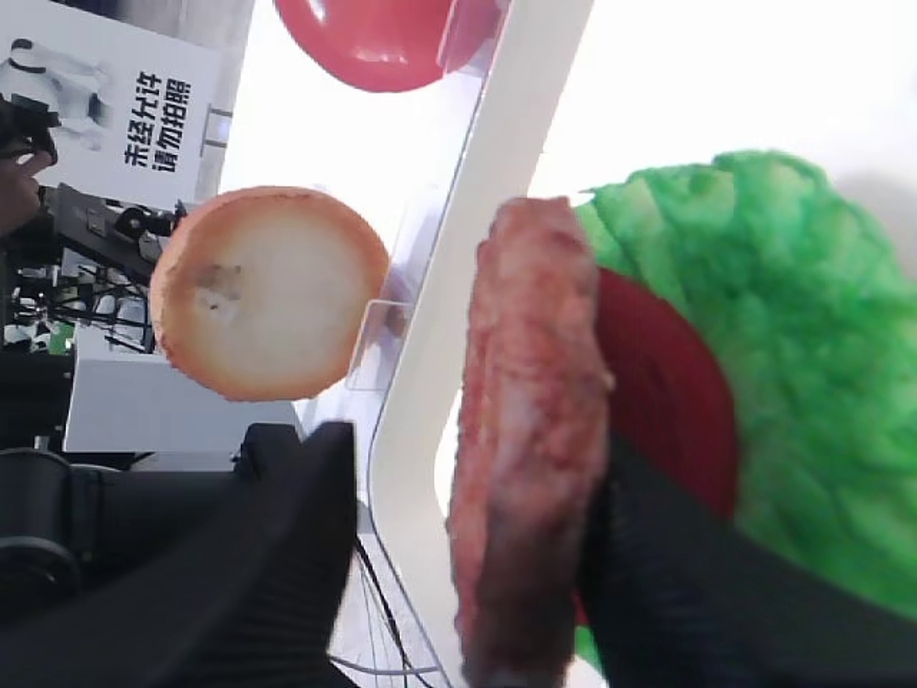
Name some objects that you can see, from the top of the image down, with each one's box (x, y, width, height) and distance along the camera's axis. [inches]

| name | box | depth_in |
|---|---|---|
| white paper sign | [0, 0, 219, 209] | 102.5 |
| red plate | [275, 0, 224, 92] | 9.5 |
| green lettuce leaf | [577, 152, 340, 466] | 5.0 |
| bread bun | [150, 186, 238, 215] | 11.0 |

